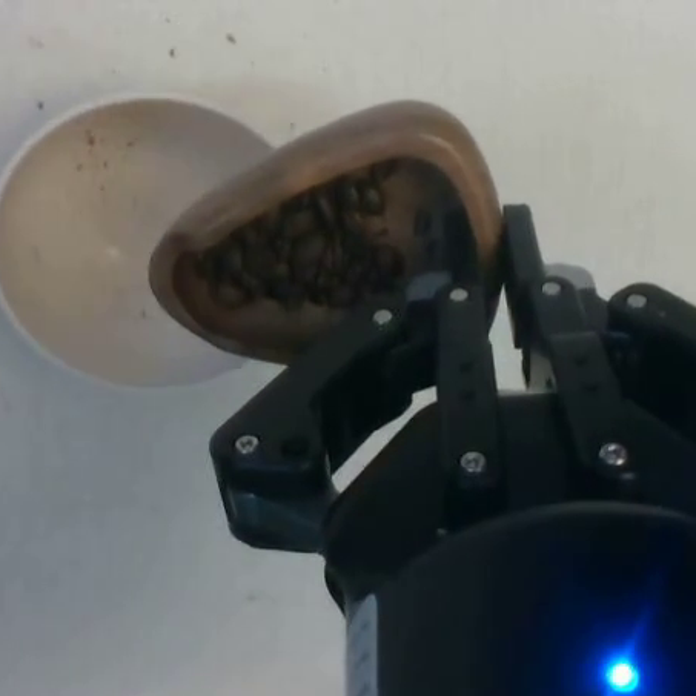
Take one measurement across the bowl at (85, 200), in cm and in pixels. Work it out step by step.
Real size ≈ 10.9 cm
Opposite edges: (101, 378), (142, 96)
Apparent size = √((142 - 101)² + (378 - 96)²) = 285 px
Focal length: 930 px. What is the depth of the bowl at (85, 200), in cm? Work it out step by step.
Distance from the camera = focal length · real size / apparent size = 930 · 10.9 / 285 = 35.6 cm
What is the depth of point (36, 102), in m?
0.36
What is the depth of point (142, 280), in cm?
39.4
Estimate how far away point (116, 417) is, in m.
0.44
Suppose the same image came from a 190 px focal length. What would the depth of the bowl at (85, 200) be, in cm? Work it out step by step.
Distance from the camera = focal length · real size / apparent size = 190 · 10.9 / 285 = 7.3 cm
